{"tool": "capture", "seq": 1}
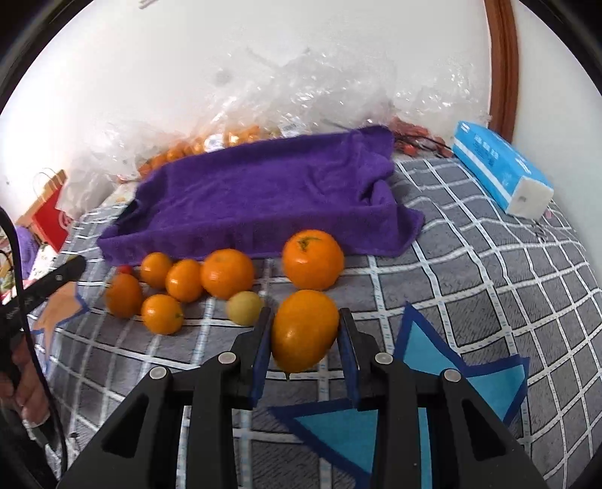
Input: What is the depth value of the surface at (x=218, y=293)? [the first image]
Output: ~158 millimetres
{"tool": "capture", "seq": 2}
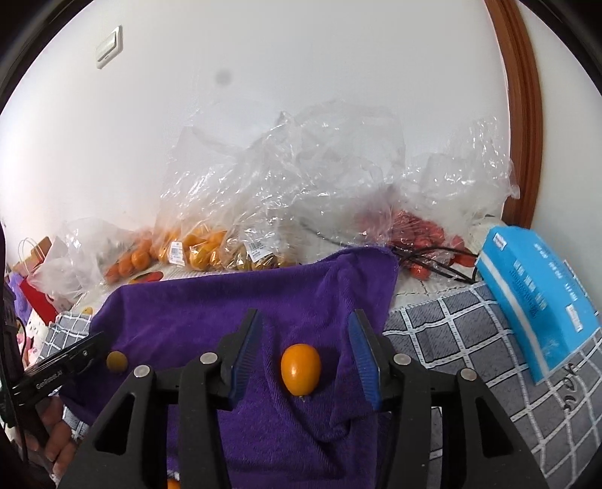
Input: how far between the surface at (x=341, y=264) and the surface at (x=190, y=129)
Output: ~252 millimetres
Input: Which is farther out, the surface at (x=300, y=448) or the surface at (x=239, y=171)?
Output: the surface at (x=239, y=171)
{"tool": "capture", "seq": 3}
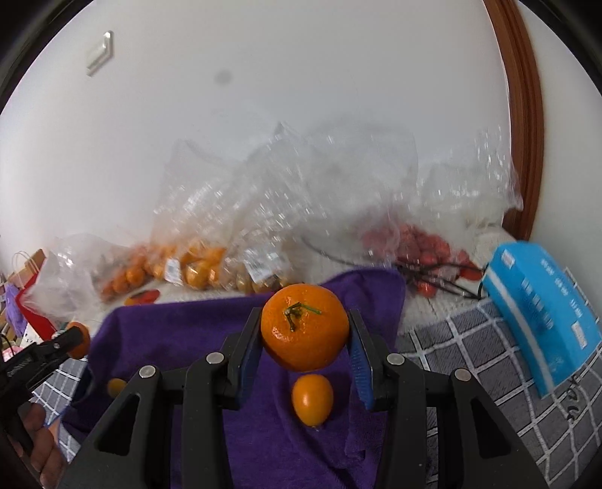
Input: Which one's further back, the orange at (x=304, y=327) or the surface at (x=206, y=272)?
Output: the surface at (x=206, y=272)
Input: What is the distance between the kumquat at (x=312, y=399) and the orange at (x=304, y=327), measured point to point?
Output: ~89 millimetres
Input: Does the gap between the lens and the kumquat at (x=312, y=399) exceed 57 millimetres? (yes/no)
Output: yes
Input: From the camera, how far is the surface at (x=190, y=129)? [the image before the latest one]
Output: ~239 millimetres
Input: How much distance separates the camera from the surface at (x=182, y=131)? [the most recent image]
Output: ~301 millimetres
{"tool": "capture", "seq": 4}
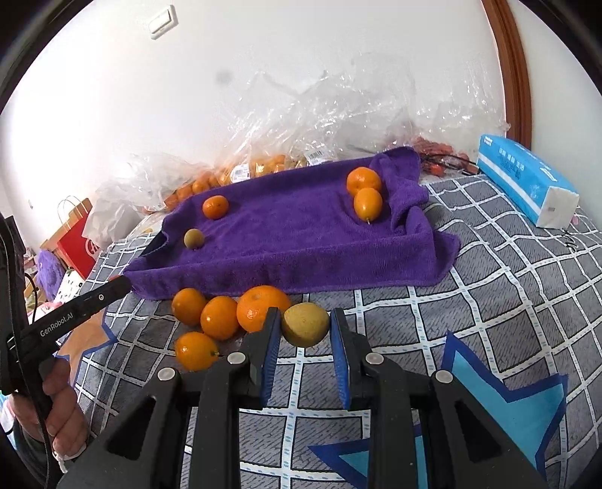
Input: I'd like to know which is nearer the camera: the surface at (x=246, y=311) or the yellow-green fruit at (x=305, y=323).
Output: the yellow-green fruit at (x=305, y=323)
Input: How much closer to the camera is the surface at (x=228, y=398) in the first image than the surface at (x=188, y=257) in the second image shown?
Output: 266 millimetres
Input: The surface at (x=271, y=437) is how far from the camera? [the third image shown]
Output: ~139 millimetres
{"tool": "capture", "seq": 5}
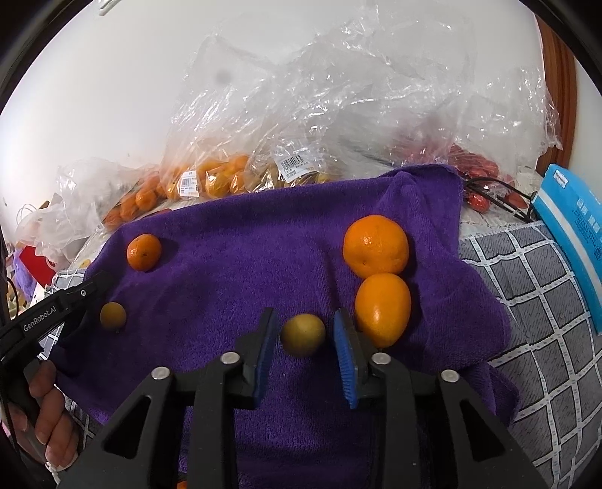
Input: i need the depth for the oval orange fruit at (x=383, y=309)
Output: ~109 millimetres
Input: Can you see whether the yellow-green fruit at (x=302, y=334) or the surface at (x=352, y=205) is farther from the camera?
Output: the surface at (x=352, y=205)
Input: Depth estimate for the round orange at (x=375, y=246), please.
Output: ~128 millimetres
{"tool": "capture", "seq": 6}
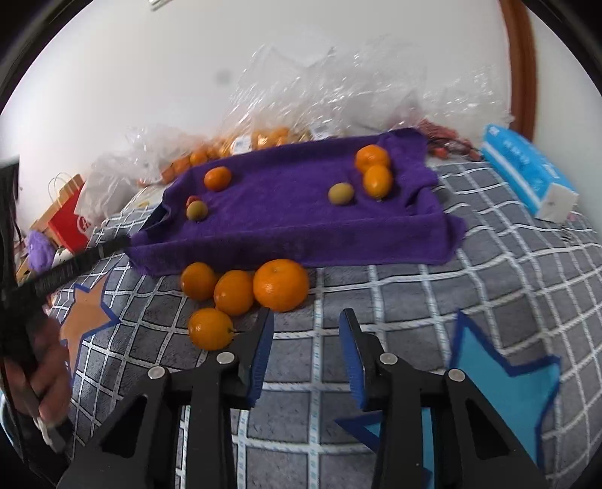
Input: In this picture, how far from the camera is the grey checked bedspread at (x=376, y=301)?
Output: ~160 millimetres
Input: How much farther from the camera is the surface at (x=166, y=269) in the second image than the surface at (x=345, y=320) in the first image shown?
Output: 255 millimetres
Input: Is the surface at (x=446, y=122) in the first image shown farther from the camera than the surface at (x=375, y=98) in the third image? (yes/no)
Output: yes
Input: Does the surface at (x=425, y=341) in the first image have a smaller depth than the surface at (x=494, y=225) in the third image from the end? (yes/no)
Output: yes
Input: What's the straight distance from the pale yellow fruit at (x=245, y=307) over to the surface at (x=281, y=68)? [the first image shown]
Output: ~435 millimetres
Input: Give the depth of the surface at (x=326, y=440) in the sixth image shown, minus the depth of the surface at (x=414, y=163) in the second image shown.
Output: -226 millimetres
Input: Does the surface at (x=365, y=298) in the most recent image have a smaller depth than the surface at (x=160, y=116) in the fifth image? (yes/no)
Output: yes
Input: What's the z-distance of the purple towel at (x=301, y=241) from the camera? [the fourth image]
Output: ~239 millimetres
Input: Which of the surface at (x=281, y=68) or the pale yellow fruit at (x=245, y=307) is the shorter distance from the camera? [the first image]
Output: the pale yellow fruit at (x=245, y=307)
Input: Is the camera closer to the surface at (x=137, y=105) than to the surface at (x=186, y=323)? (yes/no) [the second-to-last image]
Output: no
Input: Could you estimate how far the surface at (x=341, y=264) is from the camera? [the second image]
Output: ~233 millimetres
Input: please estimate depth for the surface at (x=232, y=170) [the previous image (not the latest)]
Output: ~271 millimetres
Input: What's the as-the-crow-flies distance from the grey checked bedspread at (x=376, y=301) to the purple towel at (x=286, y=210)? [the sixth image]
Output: ~140 millimetres
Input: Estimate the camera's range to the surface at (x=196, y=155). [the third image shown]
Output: ~245 millimetres
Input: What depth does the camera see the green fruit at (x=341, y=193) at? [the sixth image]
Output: ~228 millimetres
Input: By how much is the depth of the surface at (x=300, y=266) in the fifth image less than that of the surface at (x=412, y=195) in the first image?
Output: 54 millimetres
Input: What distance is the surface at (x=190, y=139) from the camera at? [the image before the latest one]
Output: ~271 millimetres
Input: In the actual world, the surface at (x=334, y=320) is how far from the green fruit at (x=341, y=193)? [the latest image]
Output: ~131 millimetres
